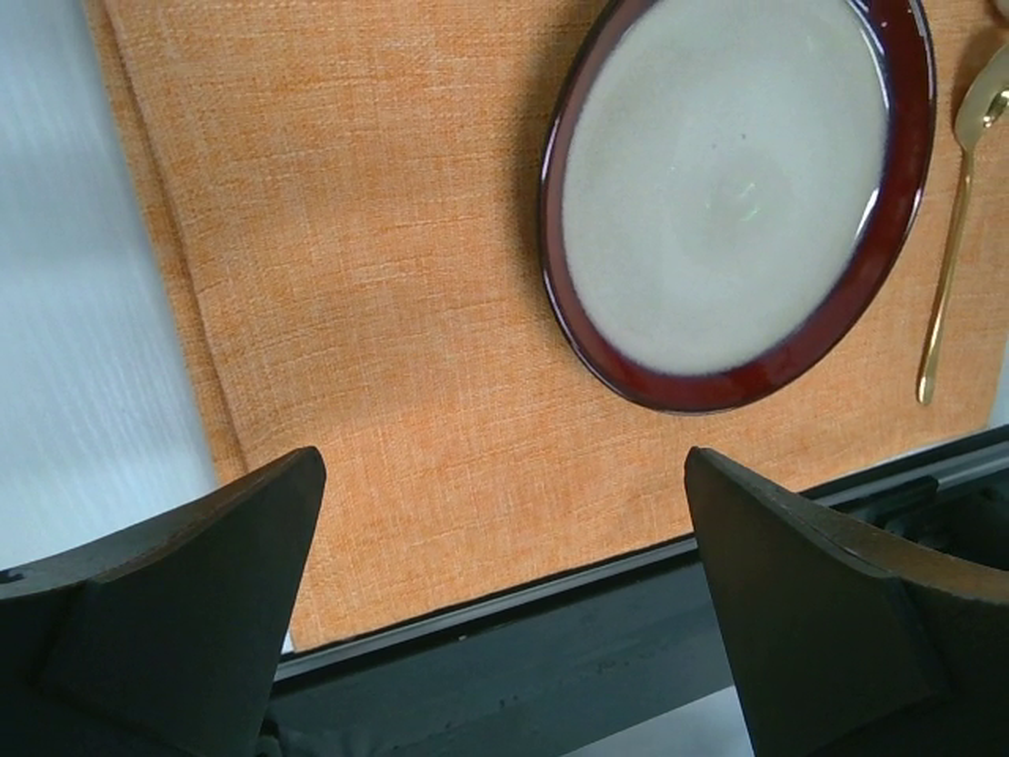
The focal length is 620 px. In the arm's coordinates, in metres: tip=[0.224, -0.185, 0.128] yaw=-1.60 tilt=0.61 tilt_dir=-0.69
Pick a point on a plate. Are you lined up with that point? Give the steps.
Plate: pixel (737, 153)
Going straight down, the gripper lands at: (395, 327)
Gap right in the picture ≈ 0.148 m
Gap up in the picture ≈ 0.061 m
Picture right, in the arm's axes = (cos(yaw), sin(yaw)) = (cos(-1.60), sin(-1.60)) = (-0.029, -1.000)
Picture up, in the arm's axes = (-sin(yaw), cos(yaw)) = (1.000, -0.029)
Move = gap right × picture right + gap up × picture up = 0.148 × (-0.029, -1.000) + 0.061 × (1.000, -0.029) = (0.057, -0.150) m
Target = tip + move = (0.224, -0.185) + (0.057, -0.150) = (0.281, -0.335) m
Distance to move = √(0.057² + (-0.150)²) = 0.160 m
Lined up (within 0.02 m)? 0.160 ≥ 0.02, so no
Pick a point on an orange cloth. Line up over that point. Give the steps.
Orange cloth: pixel (335, 156)
Going straight down, the gripper lands at: (395, 327)
Gap right in the picture ≈ -0.017 m
Gap up in the picture ≈ 0.064 m
Picture right, in the arm's axes = (cos(yaw), sin(yaw)) = (cos(-1.60), sin(-1.60)) = (-0.029, -1.000)
Picture up, in the arm's axes = (-sin(yaw), cos(yaw)) = (1.000, -0.029)
Move = gap right × picture right + gap up × picture up = -0.017 × (-0.029, -1.000) + 0.064 × (1.000, -0.029) = (0.064, 0.015) m
Target = tip + move = (0.224, -0.185) + (0.064, 0.015) = (0.288, -0.170) m
Distance to move = √(0.064² + 0.015²) = 0.066 m
Lined up already (within 0.02 m)? 0.066 ≥ 0.02, so no
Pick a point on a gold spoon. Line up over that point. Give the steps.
Gold spoon: pixel (986, 101)
Going straight down, the gripper lands at: (395, 327)
Gap right in the picture ≈ 0.299 m
Gap up in the picture ≈ 0.083 m
Picture right, in the arm's axes = (cos(yaw), sin(yaw)) = (cos(-1.60), sin(-1.60)) = (-0.029, -1.000)
Picture up, in the arm's axes = (-sin(yaw), cos(yaw)) = (1.000, -0.029)
Move = gap right × picture right + gap up × picture up = 0.299 × (-0.029, -1.000) + 0.083 × (1.000, -0.029) = (0.074, -0.301) m
Target = tip + move = (0.224, -0.185) + (0.074, -0.301) = (0.298, -0.486) m
Distance to move = √(0.074² + (-0.301)²) = 0.310 m
Lined up already (within 0.02 m)? 0.310 ≥ 0.02, so no
